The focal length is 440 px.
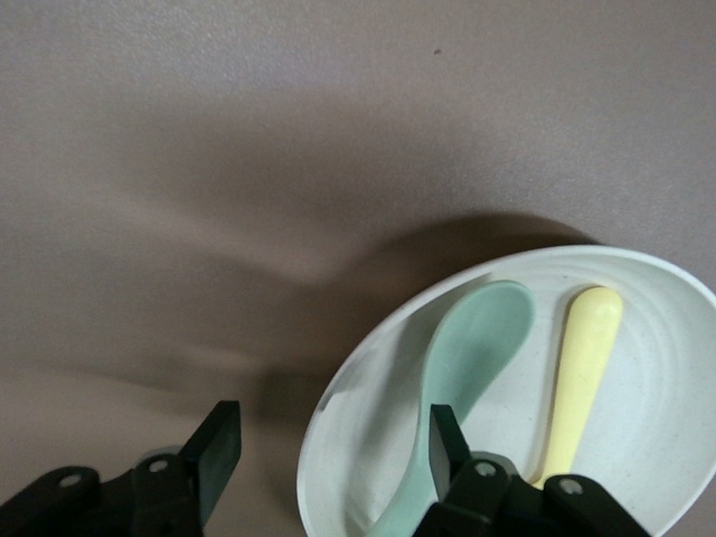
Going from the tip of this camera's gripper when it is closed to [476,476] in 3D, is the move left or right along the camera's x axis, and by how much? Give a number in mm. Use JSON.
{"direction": "right", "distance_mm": 40}

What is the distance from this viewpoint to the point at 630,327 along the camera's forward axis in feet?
0.657

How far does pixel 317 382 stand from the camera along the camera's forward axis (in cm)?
18.7

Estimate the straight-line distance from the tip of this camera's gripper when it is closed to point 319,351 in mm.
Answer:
35

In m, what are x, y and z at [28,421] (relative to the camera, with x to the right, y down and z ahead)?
(-0.132, 0.059, 0.171)

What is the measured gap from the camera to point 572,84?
158 millimetres

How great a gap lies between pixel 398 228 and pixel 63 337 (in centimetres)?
13.3

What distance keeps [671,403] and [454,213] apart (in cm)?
15.7

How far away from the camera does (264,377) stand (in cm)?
18.2

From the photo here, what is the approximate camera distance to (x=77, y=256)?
0.496 feet

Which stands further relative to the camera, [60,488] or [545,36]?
[545,36]

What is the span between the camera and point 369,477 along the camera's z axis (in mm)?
207

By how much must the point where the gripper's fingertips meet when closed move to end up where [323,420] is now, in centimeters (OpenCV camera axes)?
(-0.5, -0.2, 1.2)

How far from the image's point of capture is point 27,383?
165mm

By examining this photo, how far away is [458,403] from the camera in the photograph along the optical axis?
0.611ft

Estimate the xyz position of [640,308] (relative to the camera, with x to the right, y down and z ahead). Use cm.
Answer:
(12.6, 1.6, 19.4)

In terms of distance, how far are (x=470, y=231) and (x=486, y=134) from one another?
3.7cm

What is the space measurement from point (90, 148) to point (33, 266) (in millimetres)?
48

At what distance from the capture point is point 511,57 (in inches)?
5.96

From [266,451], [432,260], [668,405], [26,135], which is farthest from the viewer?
[668,405]

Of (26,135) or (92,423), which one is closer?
(26,135)

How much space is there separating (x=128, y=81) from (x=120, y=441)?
5.59 inches

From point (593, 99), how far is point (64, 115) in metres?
0.183

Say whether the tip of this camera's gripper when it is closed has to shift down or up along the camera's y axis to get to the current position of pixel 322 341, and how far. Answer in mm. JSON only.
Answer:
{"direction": "up", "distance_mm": 34}

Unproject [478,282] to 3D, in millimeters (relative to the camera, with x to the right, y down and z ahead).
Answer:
(47, 4, 175)

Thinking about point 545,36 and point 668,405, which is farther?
point 668,405

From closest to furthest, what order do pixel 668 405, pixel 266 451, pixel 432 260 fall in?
pixel 432 260 < pixel 266 451 < pixel 668 405
